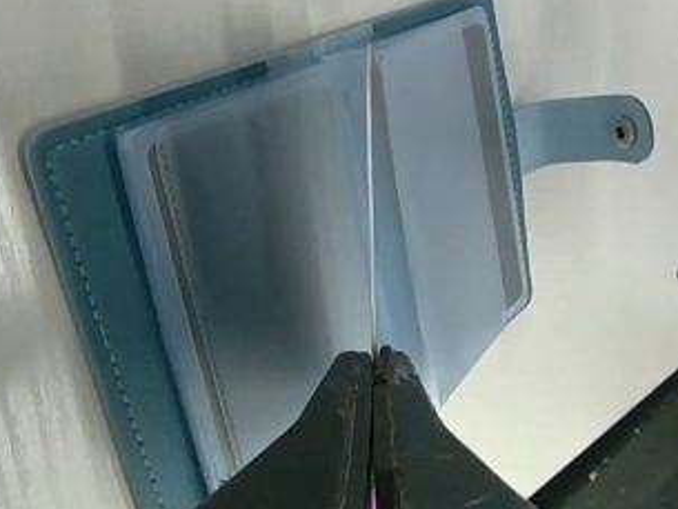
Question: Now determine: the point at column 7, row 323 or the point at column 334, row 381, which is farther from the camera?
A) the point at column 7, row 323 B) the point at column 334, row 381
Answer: A) the point at column 7, row 323

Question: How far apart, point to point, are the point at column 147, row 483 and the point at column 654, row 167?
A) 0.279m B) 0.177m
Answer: A) 0.279m

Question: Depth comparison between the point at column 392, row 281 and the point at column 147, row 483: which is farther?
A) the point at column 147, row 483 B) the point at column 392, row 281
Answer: B) the point at column 392, row 281

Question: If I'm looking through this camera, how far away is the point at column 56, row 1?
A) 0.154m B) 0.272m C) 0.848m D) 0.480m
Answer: A) 0.154m

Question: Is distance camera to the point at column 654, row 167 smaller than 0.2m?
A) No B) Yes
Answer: A) No

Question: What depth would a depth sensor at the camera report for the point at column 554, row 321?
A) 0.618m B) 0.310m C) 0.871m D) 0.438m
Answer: B) 0.310m

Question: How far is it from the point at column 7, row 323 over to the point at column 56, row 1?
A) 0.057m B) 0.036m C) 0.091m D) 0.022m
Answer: A) 0.057m

